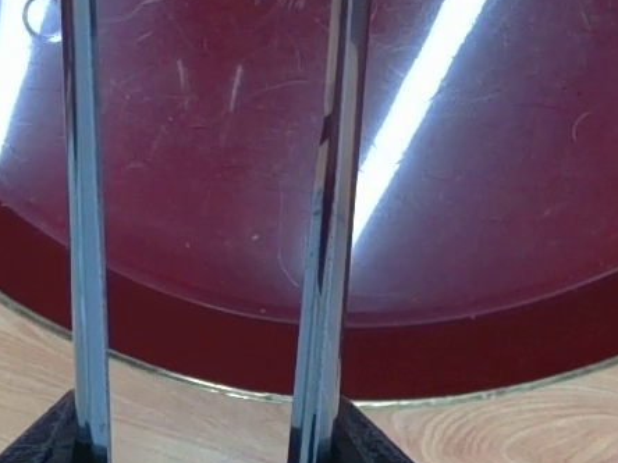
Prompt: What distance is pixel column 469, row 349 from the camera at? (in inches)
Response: 10.0 in

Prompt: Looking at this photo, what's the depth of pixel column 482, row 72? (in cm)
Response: 23.0 cm

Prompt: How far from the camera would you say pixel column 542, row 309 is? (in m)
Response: 0.258 m

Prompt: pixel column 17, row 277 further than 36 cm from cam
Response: no

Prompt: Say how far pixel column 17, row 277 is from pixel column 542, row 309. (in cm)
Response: 14.2 cm

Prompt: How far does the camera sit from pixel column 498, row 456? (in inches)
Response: 11.5 in

